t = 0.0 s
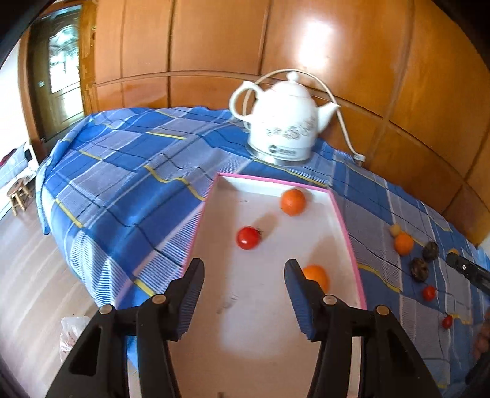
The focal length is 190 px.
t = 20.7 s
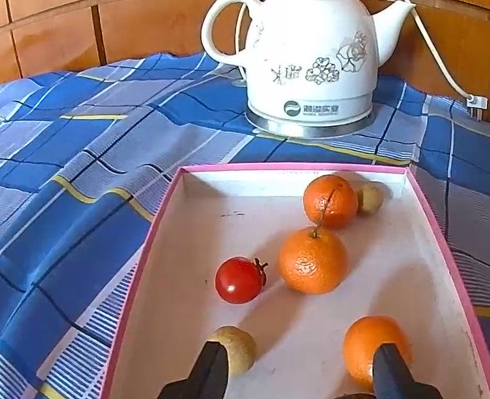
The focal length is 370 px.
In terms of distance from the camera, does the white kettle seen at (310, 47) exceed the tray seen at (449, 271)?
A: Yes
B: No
A
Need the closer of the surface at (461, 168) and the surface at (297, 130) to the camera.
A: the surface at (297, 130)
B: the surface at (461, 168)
B
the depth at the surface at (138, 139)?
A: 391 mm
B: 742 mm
A
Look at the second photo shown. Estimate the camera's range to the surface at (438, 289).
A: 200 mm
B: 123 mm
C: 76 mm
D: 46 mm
A
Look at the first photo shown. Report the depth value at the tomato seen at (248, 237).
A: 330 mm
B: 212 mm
B
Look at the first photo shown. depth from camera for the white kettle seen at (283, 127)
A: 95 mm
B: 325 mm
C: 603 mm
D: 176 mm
B
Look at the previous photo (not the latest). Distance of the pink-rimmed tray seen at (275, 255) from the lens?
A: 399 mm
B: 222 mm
B
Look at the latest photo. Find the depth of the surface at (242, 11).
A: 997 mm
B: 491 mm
B
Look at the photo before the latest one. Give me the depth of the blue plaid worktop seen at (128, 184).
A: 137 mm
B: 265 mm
B
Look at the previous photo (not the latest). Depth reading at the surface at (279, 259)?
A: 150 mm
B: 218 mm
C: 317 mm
B
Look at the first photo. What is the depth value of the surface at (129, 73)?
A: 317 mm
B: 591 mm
B
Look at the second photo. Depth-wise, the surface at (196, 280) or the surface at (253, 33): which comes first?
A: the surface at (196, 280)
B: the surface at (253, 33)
A
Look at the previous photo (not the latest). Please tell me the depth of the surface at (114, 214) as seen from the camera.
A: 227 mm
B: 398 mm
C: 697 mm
A
